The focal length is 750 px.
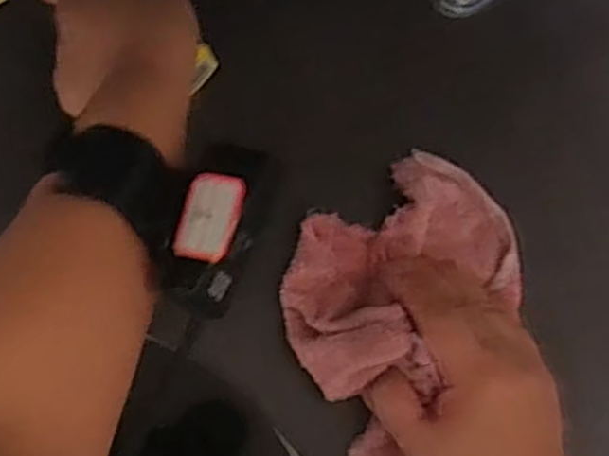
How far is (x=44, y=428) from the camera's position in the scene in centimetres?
24.6

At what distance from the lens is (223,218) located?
30.4 centimetres

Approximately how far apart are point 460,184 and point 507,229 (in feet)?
0.118

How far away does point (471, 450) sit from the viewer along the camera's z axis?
38.8 centimetres

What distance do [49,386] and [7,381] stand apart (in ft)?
0.052

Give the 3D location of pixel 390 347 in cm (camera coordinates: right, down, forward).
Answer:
(4.1, 6.1, 39.7)

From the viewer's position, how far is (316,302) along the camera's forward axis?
419 millimetres

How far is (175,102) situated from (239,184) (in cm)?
6.9

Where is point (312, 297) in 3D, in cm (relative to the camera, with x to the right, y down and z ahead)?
(0.2, 3.8, 42.0)

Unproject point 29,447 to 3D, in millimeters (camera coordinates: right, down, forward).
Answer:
(-93, 75, 239)

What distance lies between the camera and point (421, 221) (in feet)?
1.443

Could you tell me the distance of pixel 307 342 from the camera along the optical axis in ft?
1.360

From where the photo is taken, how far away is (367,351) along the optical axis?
1.310ft

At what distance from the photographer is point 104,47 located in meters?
0.358

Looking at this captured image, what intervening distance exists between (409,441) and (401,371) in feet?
0.116

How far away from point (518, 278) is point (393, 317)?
0.087 m

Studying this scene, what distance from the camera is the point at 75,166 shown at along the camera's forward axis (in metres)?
0.308
